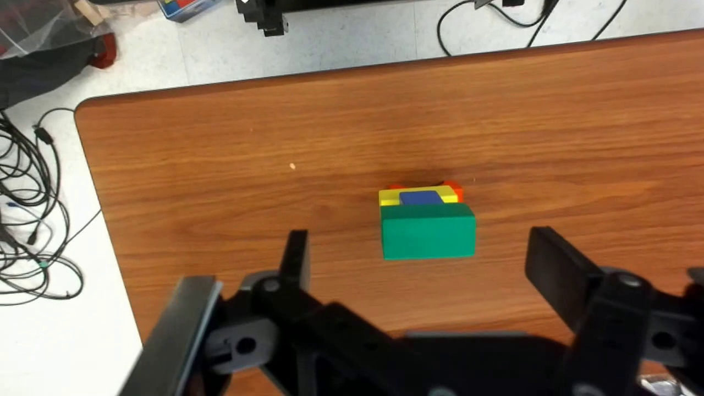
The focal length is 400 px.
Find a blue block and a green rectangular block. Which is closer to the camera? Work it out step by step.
Blue block: at (414, 197), depth ~ 31.4 cm
Green rectangular block: at (429, 231), depth ~ 26.5 cm
Depths: 26.5 < 31.4
Closer: green rectangular block
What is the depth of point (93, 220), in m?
1.22
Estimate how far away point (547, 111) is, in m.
0.36
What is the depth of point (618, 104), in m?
0.36
